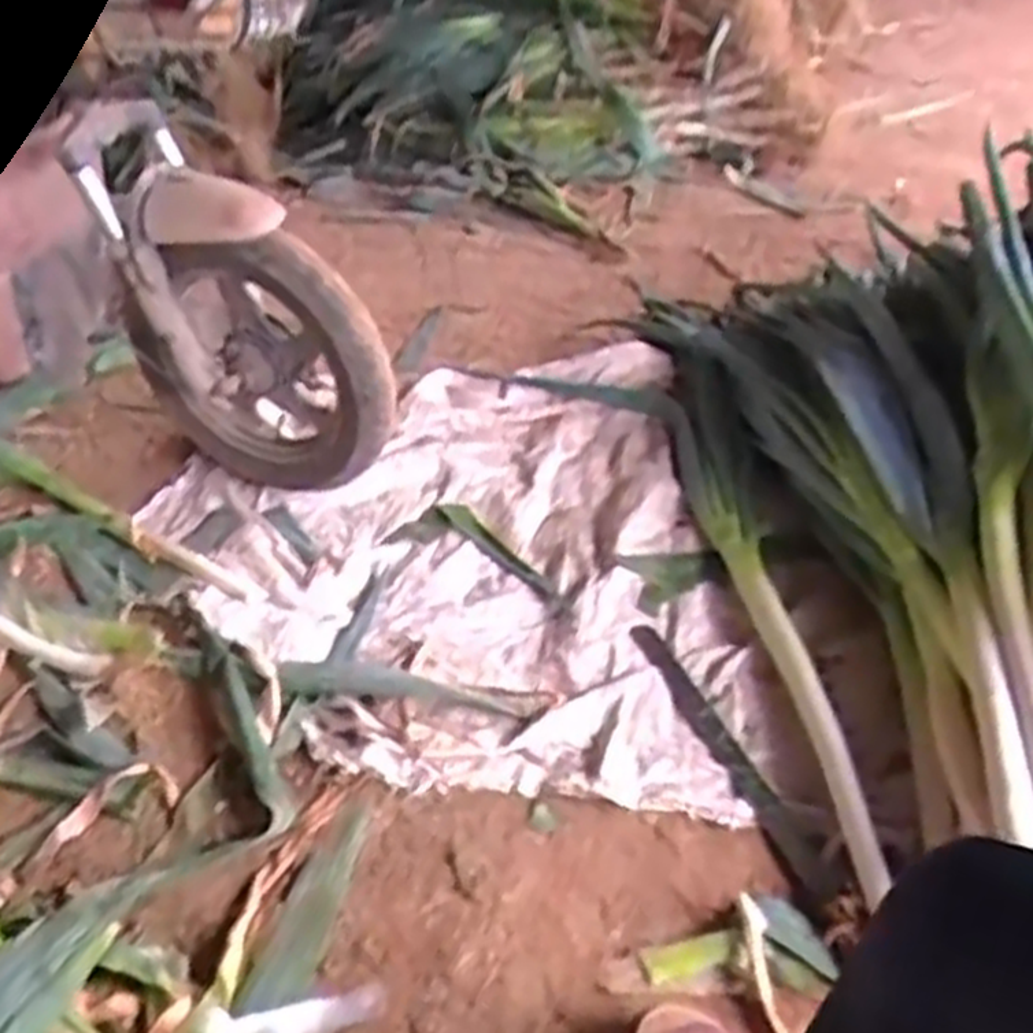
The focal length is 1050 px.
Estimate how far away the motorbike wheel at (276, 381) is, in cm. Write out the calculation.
Edges: (137, 359), (389, 359)
Physical size ≈ 30.3 cm
Apparent size = 389 - 137 = 252 px
Distance from the camera = focal length * physical size / apparent size = 1050 * 30.3 / 252 = 126.2 cm
